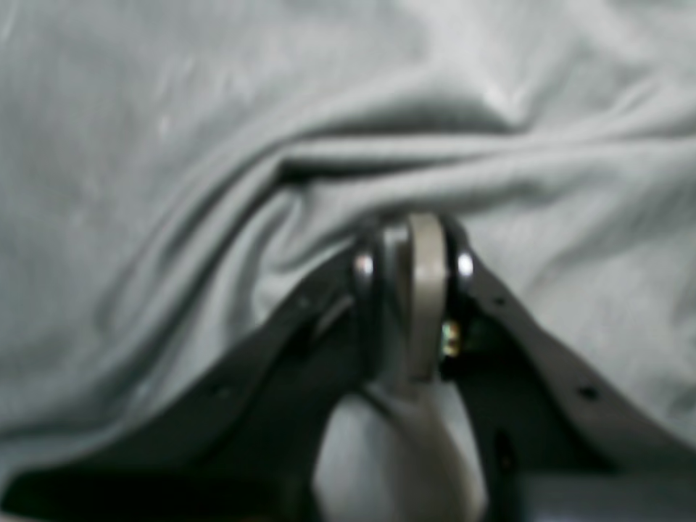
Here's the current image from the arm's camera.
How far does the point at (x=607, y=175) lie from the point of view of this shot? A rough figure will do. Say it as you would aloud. One hundred fifteen millimetres.
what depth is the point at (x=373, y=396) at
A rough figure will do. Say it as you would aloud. One hundred eight millimetres.
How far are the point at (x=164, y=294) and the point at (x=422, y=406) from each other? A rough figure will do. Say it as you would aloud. Seventy-four millimetres.
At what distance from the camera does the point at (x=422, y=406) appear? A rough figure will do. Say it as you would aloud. One hundred eight millimetres.
